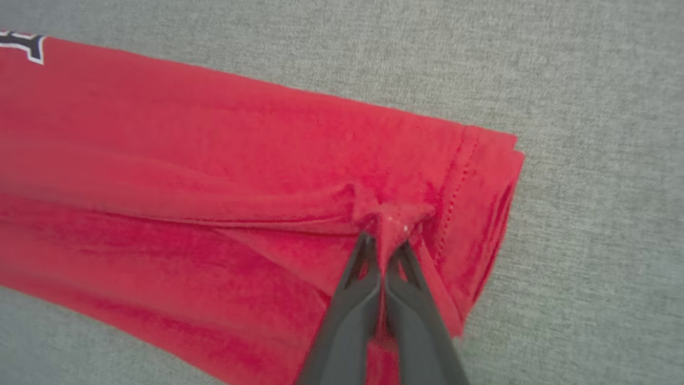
**camera to the garment at (205, 185) distance pls**
142 millimeters

**Compute the depth of point (263, 318) in camera coordinates.**
131 millimeters

**between point (594, 154) and point (51, 40) which is further from camera**
point (51, 40)

**Compute the depth of point (126, 153) in camera coordinates.**
159 millimeters

**From where this photo was taken, how far away is point (614, 337)?**
99 millimeters

**Is point (519, 254) nearer than 70 millimeters to the camera or not?**
no

**distance camera point (387, 66)**
137 millimeters

